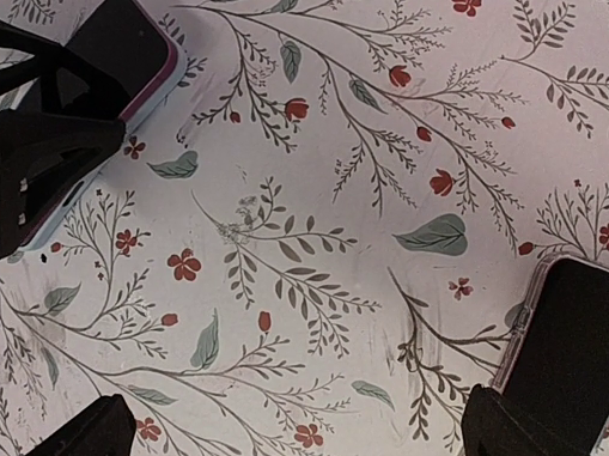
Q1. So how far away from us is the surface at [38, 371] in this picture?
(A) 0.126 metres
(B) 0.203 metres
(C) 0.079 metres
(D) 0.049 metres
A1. (B)

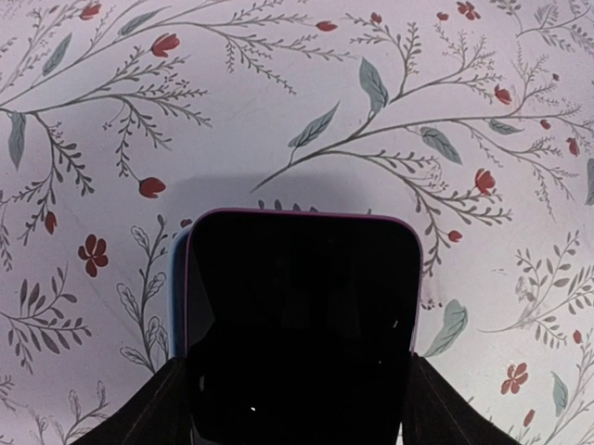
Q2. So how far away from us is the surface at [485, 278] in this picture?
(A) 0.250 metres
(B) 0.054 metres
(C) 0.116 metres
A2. (C)

